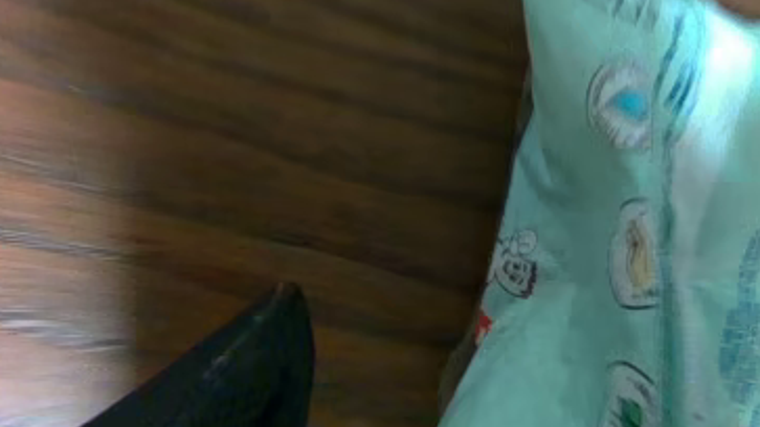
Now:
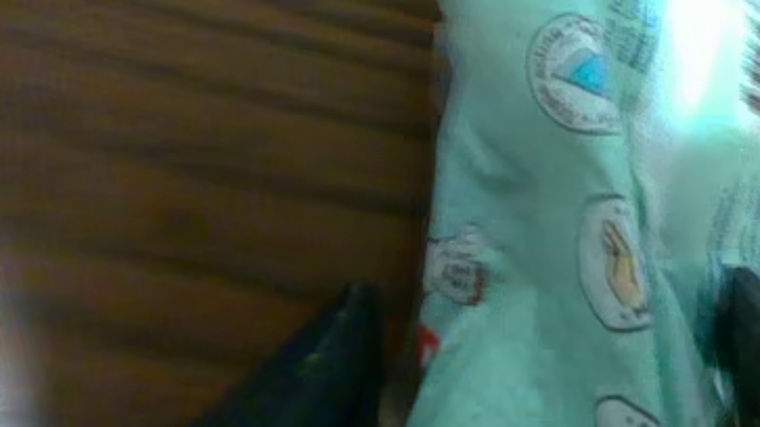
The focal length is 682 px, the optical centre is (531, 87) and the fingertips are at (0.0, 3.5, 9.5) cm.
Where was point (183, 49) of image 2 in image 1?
[346, 76]
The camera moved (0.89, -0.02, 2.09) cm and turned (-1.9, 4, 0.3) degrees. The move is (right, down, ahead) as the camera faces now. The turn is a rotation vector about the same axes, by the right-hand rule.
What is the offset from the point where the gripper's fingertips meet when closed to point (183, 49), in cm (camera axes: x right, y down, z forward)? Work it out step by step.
Match in image 1: (346, 76)
Lens distortion: small
Without the rotation = (346, 76) rotated by (1.9, -4, -0.3) degrees = (293, 54)
Disparity in x = 293 - 183 = 110 px
Pixels from centre = 293 - 531 = -238 px
Depth = (focal length · move right - pixels from centre · move ahead) / disparity = (682 · 0.89 - (-238) · 2.09) / 110 = (606.98 - (-497.42)) / 110 = 1104.4 / 110 = 10.0 cm
Right of the camera = (x - centre x) · depth / focal length = (183 - 531) · 10.0 / 682 = -5.1 cm
Down from the camera = (y - centre y) · depth / focal length = (49 - 87) · 10.0 / 682 = -0.6 cm
Offset = (right, down, depth) - fingertips = (-5.1, -0.6, 10.0) - (0.0, 3.5, 9.5) = (-5.1, -4.1, 0.5) cm
Would the fingertips close on that exact spot? no
